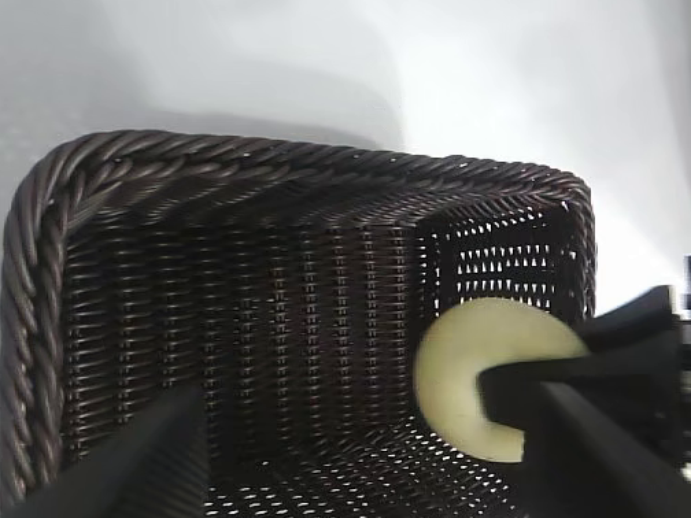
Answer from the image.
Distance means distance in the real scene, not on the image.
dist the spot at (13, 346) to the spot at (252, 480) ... 0.167 m
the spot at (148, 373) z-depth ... 0.320 m
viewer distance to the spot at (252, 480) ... 0.340 m
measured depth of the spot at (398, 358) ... 0.406 m
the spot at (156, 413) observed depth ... 0.105 m
